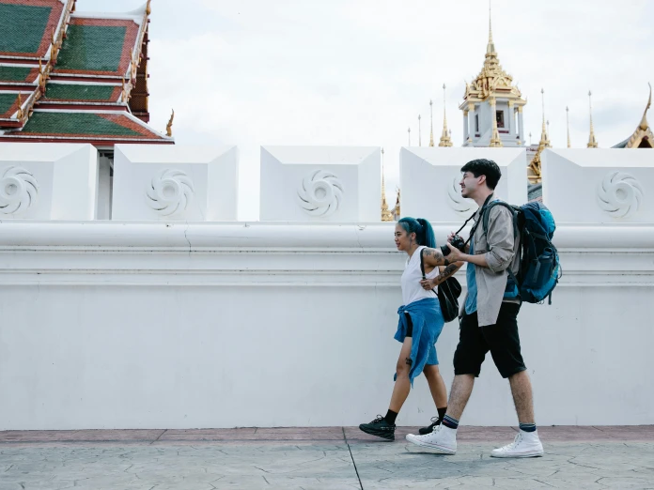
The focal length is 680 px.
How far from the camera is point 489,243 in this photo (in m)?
3.36

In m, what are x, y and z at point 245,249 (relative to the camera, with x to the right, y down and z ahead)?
(-0.49, 0.03, 4.16)

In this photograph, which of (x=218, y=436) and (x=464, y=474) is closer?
(x=464, y=474)

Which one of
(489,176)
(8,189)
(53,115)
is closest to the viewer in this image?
(489,176)

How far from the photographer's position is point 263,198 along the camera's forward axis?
169 inches

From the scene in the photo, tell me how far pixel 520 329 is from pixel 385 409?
3.14ft

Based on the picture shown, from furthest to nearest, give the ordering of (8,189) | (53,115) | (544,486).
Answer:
(53,115)
(8,189)
(544,486)

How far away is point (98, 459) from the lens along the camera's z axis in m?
3.16

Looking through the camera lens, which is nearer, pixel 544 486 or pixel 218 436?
pixel 544 486

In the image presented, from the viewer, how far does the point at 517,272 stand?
135 inches

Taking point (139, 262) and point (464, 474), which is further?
point (139, 262)

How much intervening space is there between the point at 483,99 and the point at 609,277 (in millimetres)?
33447

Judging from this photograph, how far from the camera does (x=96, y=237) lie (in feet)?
13.5

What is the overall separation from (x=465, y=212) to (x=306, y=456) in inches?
74.8

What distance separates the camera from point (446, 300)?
12.6 feet

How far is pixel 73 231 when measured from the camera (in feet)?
13.6

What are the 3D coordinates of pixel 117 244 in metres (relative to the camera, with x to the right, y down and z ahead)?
(-1.26, 0.00, 4.14)

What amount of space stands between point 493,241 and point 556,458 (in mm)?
1052

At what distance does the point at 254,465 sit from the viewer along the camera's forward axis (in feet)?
9.85

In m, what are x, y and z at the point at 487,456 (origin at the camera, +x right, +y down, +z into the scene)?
(0.76, 1.00, 3.22)

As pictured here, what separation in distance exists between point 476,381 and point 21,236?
288 centimetres

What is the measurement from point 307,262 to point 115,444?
148 cm

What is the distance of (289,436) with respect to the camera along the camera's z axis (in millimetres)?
3808
